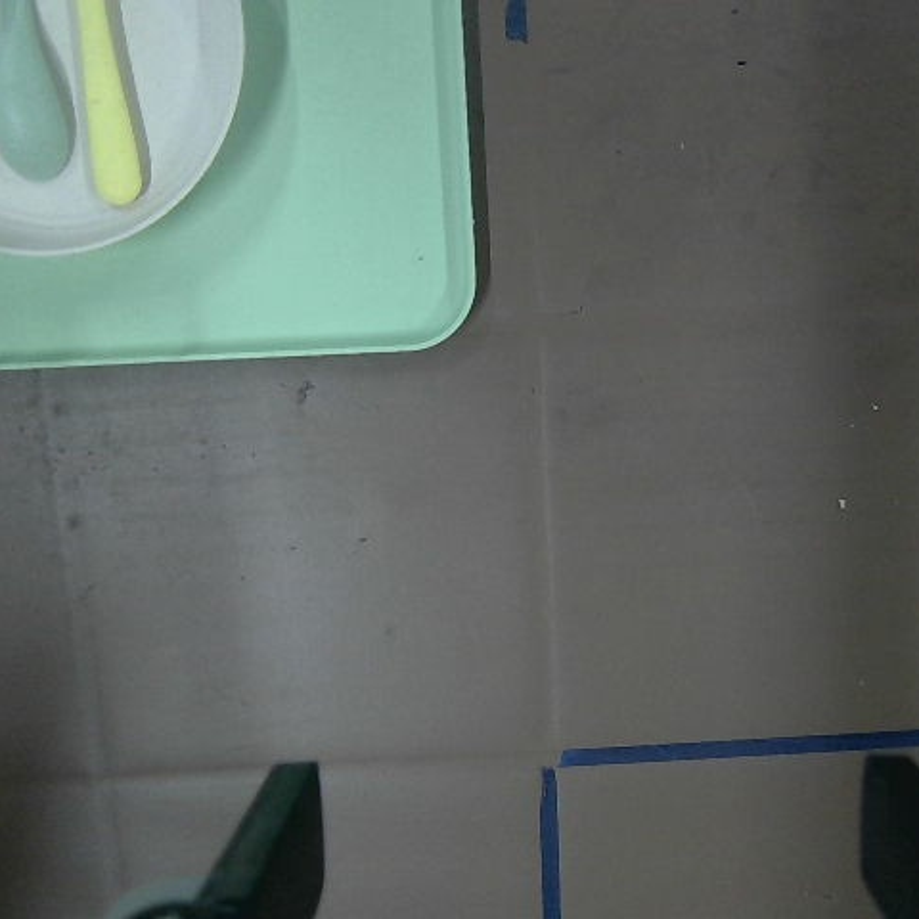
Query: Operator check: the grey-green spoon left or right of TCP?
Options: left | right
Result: left
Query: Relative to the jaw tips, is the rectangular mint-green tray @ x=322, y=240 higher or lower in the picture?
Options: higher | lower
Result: higher
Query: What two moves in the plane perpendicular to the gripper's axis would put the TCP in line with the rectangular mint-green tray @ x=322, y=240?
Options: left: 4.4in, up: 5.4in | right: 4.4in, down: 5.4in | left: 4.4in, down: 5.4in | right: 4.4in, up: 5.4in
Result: left: 4.4in, up: 5.4in
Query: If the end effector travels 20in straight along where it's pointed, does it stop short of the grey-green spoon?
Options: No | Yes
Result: No
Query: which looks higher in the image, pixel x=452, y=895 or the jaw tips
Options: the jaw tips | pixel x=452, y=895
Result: the jaw tips
